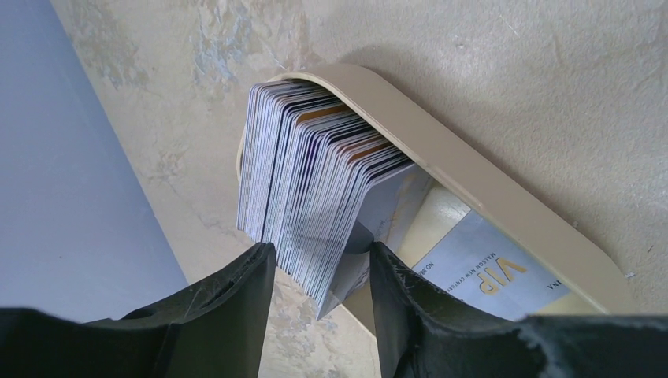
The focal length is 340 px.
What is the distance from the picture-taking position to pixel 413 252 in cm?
18.9

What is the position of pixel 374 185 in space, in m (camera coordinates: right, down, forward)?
(0.012, -0.002, 0.119)

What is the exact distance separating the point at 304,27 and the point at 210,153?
0.143 m

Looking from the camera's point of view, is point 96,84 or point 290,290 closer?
point 290,290

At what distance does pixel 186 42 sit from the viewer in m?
0.235

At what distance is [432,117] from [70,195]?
0.407 meters

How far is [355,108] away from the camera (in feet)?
0.410

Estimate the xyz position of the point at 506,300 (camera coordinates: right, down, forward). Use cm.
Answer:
(8.3, 5.3, 16.6)

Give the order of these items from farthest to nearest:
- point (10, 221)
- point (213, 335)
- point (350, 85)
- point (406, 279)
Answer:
point (10, 221) > point (350, 85) > point (406, 279) > point (213, 335)

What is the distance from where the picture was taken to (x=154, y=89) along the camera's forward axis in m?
0.285

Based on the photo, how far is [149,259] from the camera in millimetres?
433

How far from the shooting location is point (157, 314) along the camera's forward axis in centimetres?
6.9

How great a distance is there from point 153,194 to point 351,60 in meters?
0.307

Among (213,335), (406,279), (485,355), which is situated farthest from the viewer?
(406,279)

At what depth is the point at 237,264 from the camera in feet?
0.360

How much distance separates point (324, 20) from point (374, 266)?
121mm

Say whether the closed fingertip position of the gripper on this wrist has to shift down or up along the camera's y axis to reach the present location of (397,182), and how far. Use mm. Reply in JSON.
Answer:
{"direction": "up", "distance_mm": 29}

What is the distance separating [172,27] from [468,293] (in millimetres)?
259

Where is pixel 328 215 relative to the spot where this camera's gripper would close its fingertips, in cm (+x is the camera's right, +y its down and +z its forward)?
(0.3, -1.6, -1.2)

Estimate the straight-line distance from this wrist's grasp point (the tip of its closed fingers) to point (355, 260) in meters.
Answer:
0.017

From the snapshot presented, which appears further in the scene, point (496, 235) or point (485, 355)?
point (496, 235)

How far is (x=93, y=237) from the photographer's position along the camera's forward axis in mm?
386

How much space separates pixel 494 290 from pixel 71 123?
0.444m

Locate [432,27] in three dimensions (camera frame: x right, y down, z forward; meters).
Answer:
(0.039, -0.069, 0.140)

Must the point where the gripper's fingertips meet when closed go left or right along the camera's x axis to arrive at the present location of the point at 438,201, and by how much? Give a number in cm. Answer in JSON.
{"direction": "right", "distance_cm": 5.6}

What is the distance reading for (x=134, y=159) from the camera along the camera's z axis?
366 millimetres
